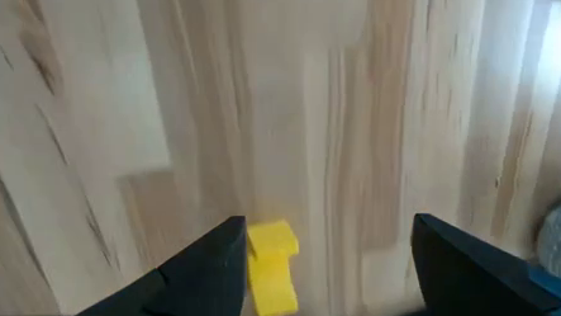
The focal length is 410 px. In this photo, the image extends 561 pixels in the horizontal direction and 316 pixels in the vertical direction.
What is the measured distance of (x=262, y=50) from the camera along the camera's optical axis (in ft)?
0.800

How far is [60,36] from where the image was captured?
0.210 meters

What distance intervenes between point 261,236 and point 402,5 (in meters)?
0.180

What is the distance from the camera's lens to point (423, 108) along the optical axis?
0.976 feet

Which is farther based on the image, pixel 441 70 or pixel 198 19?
pixel 441 70

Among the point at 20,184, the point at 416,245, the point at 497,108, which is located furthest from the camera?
the point at 497,108

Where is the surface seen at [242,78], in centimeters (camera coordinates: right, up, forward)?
(-2.2, 4.8, 24.7)

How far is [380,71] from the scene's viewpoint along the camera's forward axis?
0.274m

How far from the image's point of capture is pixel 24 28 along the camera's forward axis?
204 millimetres

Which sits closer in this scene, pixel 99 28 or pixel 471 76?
pixel 99 28

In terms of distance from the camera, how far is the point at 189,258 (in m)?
0.081

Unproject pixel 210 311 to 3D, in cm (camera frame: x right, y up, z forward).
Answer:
(-1.3, -2.8, 7.6)

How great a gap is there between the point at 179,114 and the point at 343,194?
136 mm

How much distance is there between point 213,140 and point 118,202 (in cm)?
7.0

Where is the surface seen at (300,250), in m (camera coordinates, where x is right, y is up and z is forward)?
(0.016, -0.072, 0.318)

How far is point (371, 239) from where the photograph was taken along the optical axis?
0.337 meters

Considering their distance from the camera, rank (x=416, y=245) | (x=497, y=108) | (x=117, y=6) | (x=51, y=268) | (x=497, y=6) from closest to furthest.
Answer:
(x=416, y=245) < (x=117, y=6) < (x=51, y=268) < (x=497, y=6) < (x=497, y=108)

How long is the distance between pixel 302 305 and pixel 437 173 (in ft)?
0.513

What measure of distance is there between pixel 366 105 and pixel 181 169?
0.130m

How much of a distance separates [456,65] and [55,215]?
0.927 feet

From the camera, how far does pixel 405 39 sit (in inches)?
10.63

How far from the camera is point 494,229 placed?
15.04 inches

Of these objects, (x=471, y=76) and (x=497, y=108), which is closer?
(x=471, y=76)
